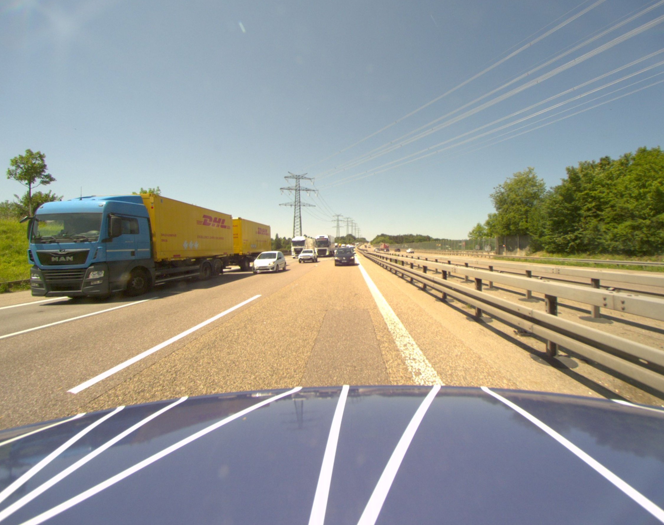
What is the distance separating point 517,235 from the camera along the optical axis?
40707mm

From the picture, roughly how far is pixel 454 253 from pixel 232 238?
52.6 metres

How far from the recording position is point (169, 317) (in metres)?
7.28

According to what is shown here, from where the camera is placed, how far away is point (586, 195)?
29.2 metres

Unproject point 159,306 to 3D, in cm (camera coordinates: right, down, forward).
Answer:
(-548, 137, 902)

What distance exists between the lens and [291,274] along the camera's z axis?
17.6 meters

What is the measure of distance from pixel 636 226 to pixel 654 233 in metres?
1.59

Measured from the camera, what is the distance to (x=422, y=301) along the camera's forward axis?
8049 millimetres

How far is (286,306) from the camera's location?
8123 millimetres

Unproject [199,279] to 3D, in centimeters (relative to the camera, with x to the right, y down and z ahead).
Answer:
(-695, 89, 1473)

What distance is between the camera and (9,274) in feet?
52.2

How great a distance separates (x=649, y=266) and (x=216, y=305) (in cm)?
3054

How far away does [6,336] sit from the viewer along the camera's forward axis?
6315 millimetres

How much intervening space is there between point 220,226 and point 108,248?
7826mm

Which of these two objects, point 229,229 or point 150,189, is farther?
point 150,189

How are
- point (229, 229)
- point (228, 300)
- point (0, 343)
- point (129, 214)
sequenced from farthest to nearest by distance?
point (229, 229) → point (129, 214) → point (228, 300) → point (0, 343)

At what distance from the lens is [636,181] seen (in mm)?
25448

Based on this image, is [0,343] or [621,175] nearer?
[0,343]

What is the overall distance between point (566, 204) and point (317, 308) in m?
36.8

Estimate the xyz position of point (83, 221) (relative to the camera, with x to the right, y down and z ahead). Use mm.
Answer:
(-8001, -1338, 9136)

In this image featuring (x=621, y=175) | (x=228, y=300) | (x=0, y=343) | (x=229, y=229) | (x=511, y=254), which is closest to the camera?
(x=0, y=343)

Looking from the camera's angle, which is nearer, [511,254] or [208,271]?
[208,271]

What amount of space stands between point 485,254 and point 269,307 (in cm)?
4657
